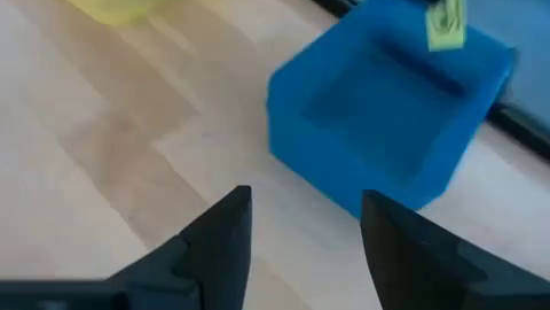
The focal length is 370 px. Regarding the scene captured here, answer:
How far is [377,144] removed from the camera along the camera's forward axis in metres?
0.309

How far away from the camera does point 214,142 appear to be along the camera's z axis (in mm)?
280

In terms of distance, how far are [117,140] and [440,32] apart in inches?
9.07

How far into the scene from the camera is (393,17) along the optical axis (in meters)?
0.339

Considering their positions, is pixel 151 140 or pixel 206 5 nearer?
pixel 151 140

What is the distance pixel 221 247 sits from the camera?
0.067m

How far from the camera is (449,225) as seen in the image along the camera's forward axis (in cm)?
27.8

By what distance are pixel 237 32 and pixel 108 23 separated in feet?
0.385

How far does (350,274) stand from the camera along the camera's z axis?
244 millimetres

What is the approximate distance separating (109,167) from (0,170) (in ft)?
0.220

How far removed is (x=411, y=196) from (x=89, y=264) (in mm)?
194

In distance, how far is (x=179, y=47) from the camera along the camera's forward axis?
32.7 centimetres

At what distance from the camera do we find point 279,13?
0.377 m

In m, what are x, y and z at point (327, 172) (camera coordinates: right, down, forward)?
(0.035, 0.012, 0.254)

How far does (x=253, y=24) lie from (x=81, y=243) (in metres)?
0.246

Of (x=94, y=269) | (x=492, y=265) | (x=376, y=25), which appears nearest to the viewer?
(x=492, y=265)

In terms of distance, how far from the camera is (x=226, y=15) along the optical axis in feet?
1.183

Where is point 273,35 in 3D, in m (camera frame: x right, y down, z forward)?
(-0.002, -0.117, 0.357)

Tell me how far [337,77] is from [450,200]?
142 mm

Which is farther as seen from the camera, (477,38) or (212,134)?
(477,38)

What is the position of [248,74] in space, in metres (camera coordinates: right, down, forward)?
(-0.024, -0.072, 0.325)

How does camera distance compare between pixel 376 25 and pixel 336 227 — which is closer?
pixel 336 227

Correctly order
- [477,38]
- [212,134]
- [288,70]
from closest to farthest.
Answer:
[288,70] → [212,134] → [477,38]
